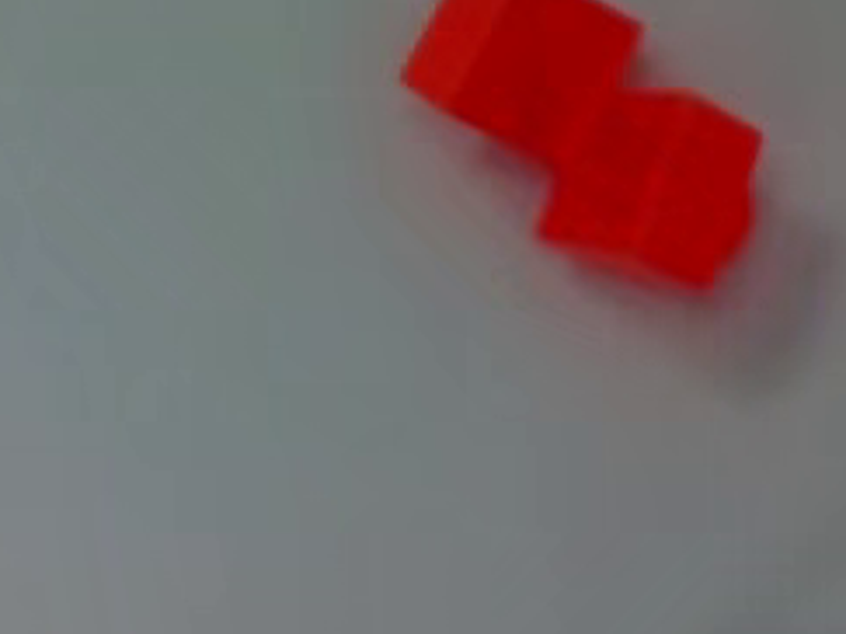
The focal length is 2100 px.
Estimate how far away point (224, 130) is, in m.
0.208
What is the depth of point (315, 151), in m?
0.207
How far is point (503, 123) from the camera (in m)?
0.195
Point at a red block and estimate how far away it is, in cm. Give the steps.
Pixel: (520, 57)
Edges: (436, 6), (600, 99)
Apparent span = √((600 − 436)² + (99 − 6)²) = 189 px
Physical span ≈ 1.8 cm
Depth = focal length × physical span ÷ apparent span = 2100 × 1.8 ÷ 189 = 20.0 cm
